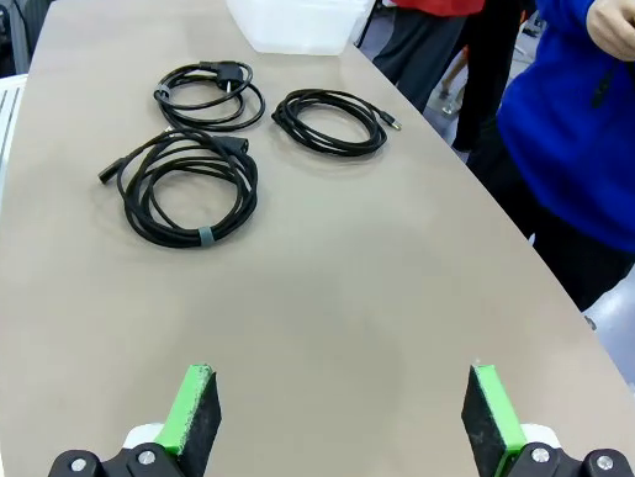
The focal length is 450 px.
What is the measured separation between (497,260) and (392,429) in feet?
0.832

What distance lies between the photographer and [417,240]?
0.482 m

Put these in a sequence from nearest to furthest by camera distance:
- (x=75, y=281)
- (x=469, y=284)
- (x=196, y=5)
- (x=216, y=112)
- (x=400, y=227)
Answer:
(x=75, y=281) → (x=469, y=284) → (x=400, y=227) → (x=216, y=112) → (x=196, y=5)

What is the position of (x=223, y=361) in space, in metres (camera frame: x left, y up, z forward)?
(0.075, -0.097, 0.341)

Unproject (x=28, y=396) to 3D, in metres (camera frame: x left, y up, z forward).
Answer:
(0.223, -0.117, 0.280)

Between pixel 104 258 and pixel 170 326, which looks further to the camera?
pixel 104 258

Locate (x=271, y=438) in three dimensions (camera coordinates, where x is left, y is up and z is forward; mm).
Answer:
(34, -146, 307)

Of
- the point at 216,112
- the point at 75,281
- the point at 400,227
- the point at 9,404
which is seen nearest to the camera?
the point at 9,404

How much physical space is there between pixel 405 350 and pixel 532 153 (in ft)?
1.503

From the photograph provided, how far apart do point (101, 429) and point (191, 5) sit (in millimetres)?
849

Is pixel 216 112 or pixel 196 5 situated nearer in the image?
pixel 216 112

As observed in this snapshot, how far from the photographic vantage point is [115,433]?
0.281m

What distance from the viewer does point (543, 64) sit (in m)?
0.601

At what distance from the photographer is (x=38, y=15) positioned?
1728mm

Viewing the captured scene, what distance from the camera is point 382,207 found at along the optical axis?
20.03 inches

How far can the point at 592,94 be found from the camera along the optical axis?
0.535 meters

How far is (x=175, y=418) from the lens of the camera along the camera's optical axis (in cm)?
11.5

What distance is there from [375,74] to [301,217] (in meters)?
0.410

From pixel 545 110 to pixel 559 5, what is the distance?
183mm

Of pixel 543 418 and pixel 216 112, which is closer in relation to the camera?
pixel 543 418

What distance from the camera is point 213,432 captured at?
0.135 metres

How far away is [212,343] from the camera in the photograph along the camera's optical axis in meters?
0.350

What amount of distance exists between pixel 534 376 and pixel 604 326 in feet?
5.851
